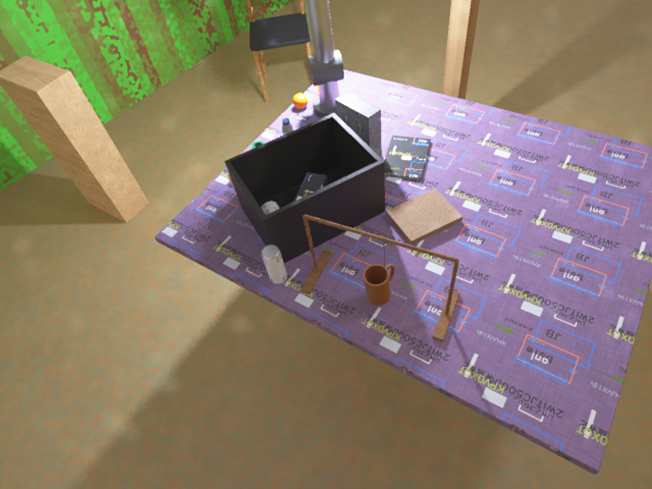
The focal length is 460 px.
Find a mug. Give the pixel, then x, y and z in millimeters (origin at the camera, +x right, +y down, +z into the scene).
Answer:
(378,276), at (145, 89, 1261)

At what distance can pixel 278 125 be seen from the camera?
1.874 meters

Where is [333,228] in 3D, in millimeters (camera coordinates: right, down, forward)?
(24, -50, 1442)

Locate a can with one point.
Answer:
(274,264)

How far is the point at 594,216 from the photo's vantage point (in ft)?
4.638

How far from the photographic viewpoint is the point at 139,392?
2.183 m

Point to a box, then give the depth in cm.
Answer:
(424, 216), 145.7 cm

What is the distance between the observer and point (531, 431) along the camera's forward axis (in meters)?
1.055

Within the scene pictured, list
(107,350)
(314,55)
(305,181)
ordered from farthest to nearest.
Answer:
(107,350) > (314,55) > (305,181)

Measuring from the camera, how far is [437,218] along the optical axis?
1.446 m

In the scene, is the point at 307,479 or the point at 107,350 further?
the point at 107,350

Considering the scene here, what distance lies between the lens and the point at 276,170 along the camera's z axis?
5.081ft

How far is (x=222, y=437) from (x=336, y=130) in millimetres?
1410

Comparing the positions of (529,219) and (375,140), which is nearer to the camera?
(529,219)

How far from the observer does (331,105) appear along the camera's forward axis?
184.1 centimetres

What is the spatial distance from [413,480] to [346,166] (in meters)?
1.267

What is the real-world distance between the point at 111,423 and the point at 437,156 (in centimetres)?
186.0

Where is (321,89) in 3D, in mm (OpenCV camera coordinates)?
(-18, -610, 1791)

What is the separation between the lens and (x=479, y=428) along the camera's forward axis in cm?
191.6

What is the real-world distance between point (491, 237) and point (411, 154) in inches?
17.61

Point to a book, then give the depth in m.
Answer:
(406, 157), 1.654 m
